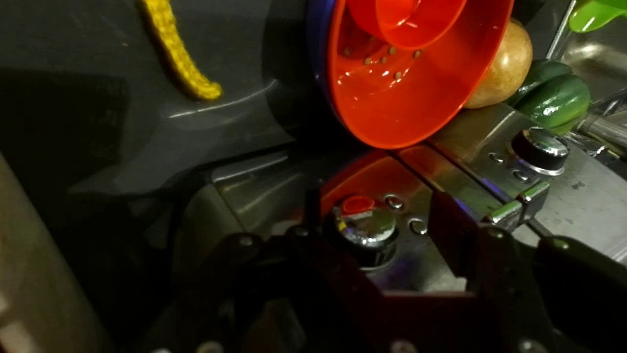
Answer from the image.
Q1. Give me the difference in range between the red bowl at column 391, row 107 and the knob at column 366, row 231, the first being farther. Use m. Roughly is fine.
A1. 0.08

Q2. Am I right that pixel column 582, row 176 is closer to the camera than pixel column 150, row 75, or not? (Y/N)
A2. N

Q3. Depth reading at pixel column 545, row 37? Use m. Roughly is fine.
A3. 0.37

